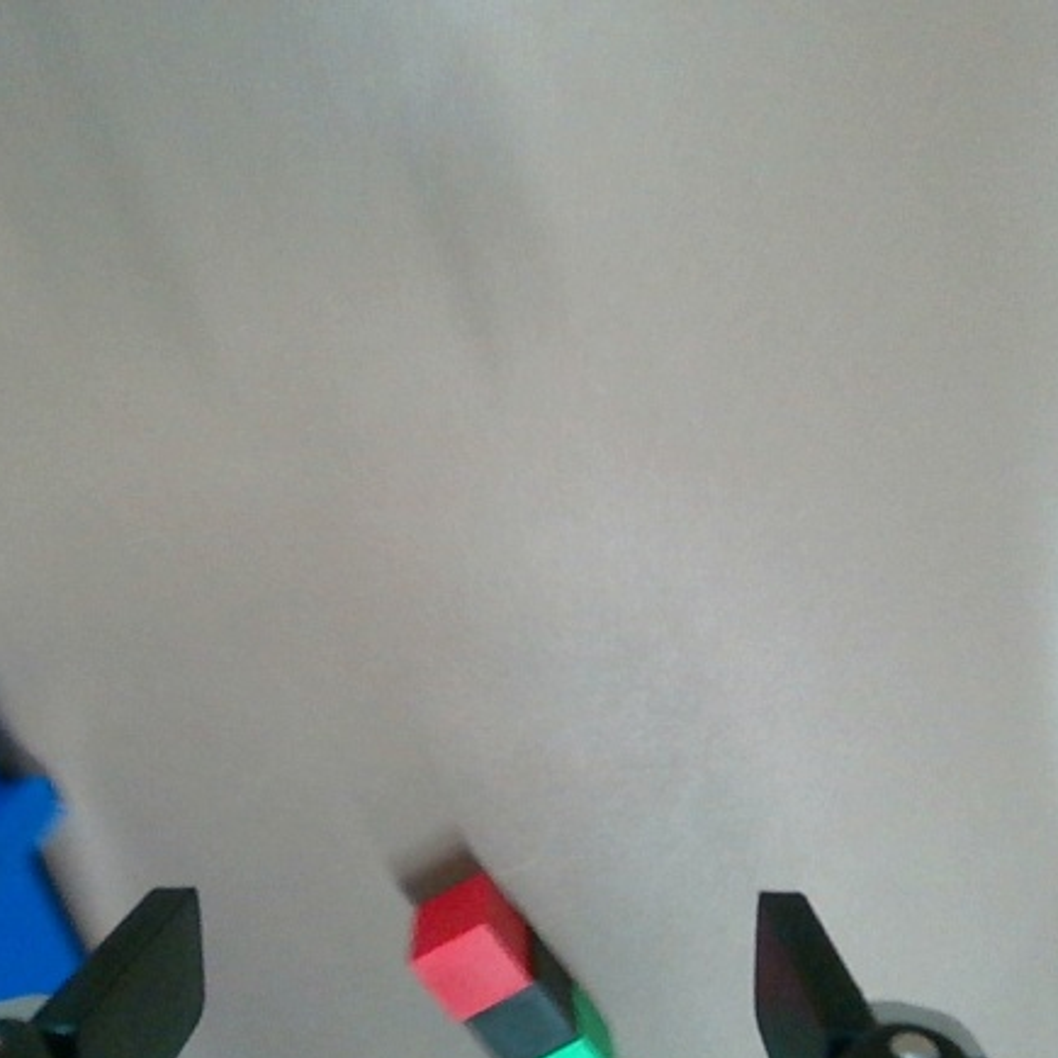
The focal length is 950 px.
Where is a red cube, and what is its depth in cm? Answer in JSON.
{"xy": [470, 959], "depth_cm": 35.3}
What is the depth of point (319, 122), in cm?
29.2
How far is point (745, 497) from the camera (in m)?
0.337
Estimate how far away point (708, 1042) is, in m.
0.416
